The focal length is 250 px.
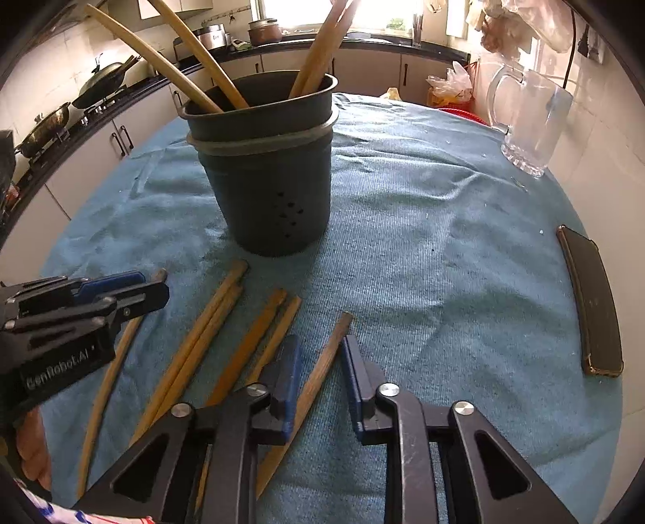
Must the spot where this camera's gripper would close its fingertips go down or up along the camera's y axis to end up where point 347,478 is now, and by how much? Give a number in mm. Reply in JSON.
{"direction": "down", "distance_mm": 61}

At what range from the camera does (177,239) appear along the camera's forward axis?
0.177 m

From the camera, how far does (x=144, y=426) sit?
0.098m

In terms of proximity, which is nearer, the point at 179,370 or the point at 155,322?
the point at 179,370

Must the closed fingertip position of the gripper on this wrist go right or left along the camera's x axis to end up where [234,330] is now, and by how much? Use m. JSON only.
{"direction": "left", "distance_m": 0.050}

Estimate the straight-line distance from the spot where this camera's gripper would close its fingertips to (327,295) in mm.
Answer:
32

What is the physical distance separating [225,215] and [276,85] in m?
0.091

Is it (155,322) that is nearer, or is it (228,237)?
(155,322)

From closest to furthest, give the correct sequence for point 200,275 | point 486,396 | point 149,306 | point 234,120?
point 234,120 < point 486,396 < point 149,306 < point 200,275

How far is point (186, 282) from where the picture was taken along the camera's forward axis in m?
0.155

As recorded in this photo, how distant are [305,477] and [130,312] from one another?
0.130 metres

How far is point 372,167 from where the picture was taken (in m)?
0.214

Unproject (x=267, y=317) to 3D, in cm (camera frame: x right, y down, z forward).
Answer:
(-2.8, 2.2, 13.6)

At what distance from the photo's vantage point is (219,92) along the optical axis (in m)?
0.109

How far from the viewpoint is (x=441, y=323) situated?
13.2cm

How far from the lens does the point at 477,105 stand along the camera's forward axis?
2.282 ft

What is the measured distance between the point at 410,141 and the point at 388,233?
0.536ft

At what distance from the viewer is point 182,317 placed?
141mm

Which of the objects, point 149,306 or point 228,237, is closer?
point 149,306

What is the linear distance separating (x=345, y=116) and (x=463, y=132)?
18.3 cm

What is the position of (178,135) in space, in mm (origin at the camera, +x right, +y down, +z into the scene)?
(-227, -232, 306)

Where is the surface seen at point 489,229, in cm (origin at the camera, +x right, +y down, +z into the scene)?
(14.5, -4.1, 17.0)

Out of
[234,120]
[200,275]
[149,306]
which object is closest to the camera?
[234,120]

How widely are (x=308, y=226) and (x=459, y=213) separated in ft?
0.431

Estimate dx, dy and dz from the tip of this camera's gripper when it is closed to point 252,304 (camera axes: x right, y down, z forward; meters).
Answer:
(-0.041, -0.021, 0.016)

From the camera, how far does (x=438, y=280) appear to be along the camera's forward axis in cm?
14.7

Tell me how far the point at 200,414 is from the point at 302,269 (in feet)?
0.359
